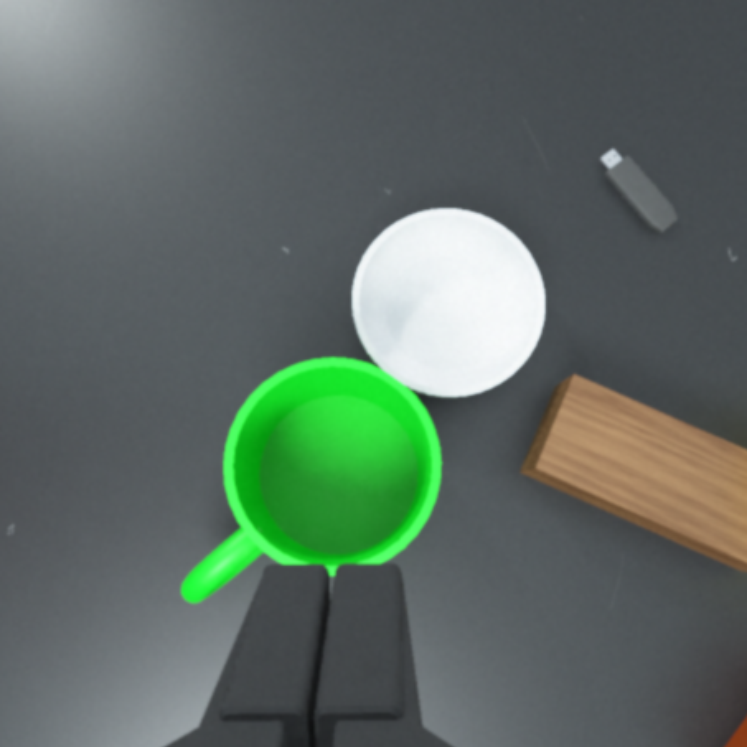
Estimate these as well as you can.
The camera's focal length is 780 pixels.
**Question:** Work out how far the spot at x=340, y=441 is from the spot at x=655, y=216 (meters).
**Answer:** 0.182 metres.

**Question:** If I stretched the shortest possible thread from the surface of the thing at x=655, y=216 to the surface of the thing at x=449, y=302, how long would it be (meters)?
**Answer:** 0.067 metres.

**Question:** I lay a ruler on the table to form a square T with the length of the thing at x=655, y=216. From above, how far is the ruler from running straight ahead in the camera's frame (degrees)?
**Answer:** 52°.

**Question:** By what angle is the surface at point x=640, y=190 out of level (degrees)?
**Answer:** 1°.

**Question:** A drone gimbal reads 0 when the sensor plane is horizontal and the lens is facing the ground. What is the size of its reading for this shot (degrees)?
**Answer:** 10°.

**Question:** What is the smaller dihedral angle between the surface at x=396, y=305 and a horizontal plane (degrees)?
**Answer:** 0°.

